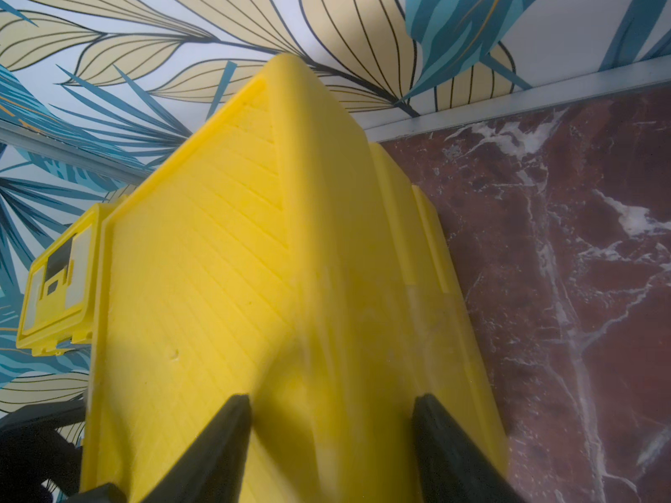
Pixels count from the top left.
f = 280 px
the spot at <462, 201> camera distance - 28.6 centimeters
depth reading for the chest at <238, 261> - 11.2 centimeters
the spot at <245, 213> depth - 11.4 centimeters
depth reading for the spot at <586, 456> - 21.3 centimeters
